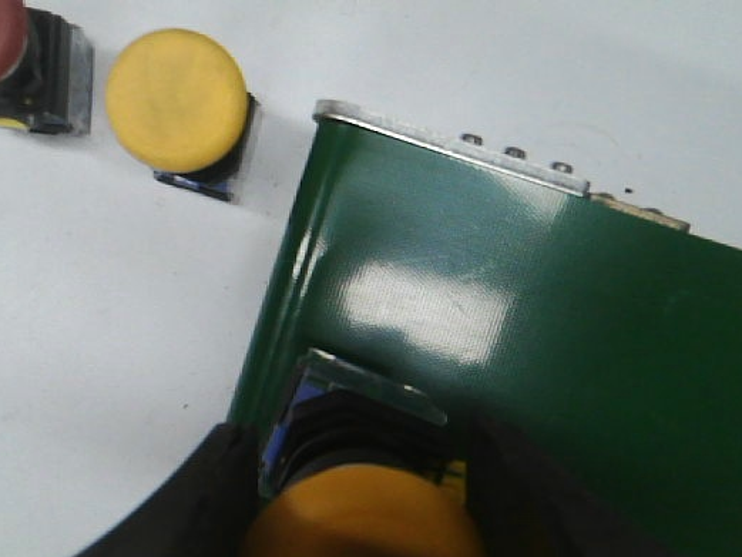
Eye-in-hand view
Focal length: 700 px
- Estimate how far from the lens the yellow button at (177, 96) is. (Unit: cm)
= 18.8
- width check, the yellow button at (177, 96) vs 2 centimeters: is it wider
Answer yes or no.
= yes
